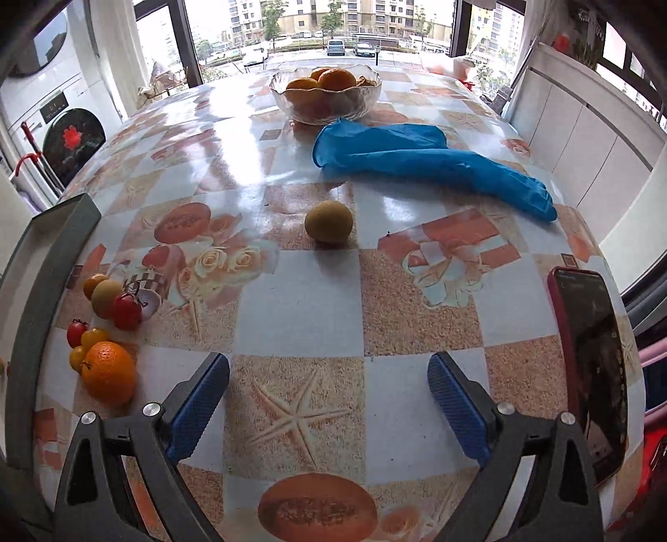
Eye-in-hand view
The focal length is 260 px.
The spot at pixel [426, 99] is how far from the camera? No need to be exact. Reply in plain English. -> About 0.28 metres.
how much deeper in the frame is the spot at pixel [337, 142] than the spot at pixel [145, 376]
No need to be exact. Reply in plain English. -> The spot at pixel [337, 142] is farther by 0.06 metres.
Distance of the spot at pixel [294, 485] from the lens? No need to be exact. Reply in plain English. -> It's about 0.09 metres away.
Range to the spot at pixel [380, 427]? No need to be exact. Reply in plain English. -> About 0.10 metres from the camera.
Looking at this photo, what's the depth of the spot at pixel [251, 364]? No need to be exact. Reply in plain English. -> It's about 0.12 metres away.
